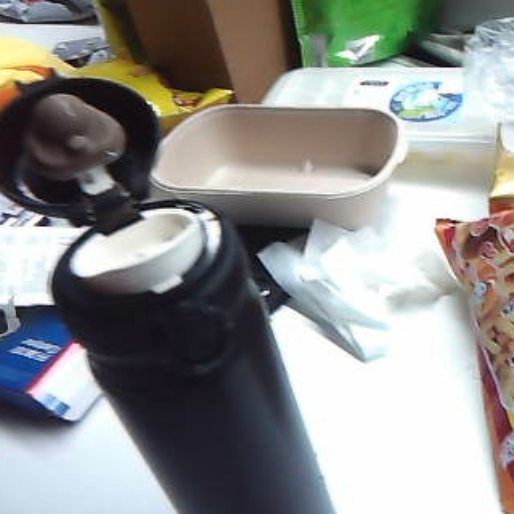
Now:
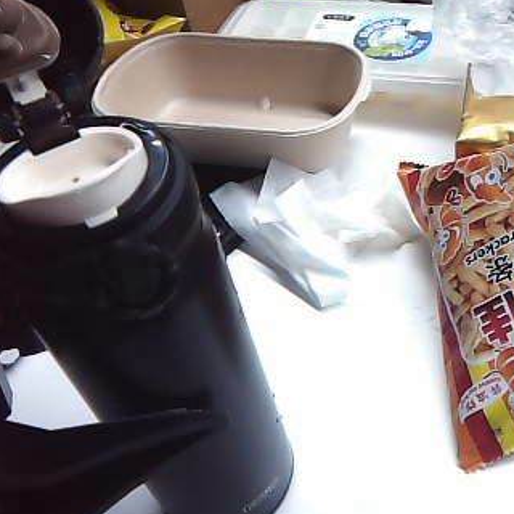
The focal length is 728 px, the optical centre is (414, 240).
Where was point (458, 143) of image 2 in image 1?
[491, 199]
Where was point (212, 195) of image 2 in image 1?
[260, 254]
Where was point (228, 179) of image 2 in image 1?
[275, 238]
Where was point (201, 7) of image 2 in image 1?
[246, 79]
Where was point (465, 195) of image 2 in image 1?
[499, 249]
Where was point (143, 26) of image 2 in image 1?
[194, 99]
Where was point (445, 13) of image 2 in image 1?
[475, 78]
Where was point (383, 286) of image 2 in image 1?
[423, 337]
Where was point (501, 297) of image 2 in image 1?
out of view
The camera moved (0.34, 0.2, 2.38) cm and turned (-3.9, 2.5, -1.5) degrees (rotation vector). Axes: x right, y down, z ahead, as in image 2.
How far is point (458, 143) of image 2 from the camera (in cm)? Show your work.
Same point in image 1: (491, 199)
Lens distortion: small
Without the rotation = (491, 199) rotated by (3.9, -2.5, 1.5) degrees = (461, 151)
Shift in y = 151 - 143 = 8 px, too small to triangulate
Estimated depth ≈ 45.4 cm
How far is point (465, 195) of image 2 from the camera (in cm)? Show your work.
Same point in image 1: (499, 249)
Lens distortion: small
Without the rotation = (499, 249) rotated by (3.9, -2.5, 1.5) degrees = (467, 201)
Shift in y = 201 - 195 = 6 px, too small to triangulate
Estimated depth ≈ 40.0 cm
